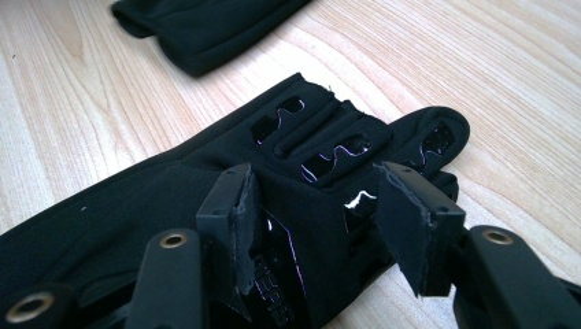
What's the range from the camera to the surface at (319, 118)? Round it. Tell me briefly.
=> 14 centimeters from the camera.
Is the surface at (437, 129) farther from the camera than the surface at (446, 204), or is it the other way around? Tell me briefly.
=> The surface at (437, 129) sits farther back.
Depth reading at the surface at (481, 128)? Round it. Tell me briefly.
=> The surface at (481, 128) sits about 15 centimeters away.
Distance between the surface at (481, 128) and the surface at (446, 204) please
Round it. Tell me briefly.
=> 10 centimeters
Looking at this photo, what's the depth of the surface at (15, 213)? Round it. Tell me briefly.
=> Looks like 13 centimeters.
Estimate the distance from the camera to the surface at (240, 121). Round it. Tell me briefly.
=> I'd say 15 centimeters.
